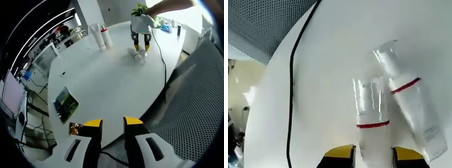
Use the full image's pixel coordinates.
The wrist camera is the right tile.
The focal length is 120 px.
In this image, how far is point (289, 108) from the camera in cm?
14.3

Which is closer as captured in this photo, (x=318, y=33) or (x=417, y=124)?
(x=417, y=124)

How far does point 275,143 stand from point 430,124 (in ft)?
0.652

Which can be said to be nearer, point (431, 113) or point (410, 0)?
point (431, 113)

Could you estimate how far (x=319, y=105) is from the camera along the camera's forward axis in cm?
13.2

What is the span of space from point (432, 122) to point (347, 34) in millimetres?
122

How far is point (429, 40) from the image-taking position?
0.104 m

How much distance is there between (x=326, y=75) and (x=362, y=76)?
40 mm

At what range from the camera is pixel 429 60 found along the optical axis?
0.337 ft

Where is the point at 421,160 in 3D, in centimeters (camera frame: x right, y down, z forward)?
(5.5, 5.7, 6.0)

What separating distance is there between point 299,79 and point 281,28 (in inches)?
3.78

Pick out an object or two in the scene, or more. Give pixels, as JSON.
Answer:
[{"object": "black cable", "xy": [290, 97]}]

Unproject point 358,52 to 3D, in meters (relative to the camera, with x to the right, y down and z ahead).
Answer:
(0.019, -0.033, 0.124)

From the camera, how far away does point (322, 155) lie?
12.9 centimetres

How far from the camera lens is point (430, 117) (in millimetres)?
75

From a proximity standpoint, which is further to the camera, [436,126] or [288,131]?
[288,131]

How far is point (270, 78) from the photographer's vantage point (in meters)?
0.156

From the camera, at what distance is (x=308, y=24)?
0.145 m
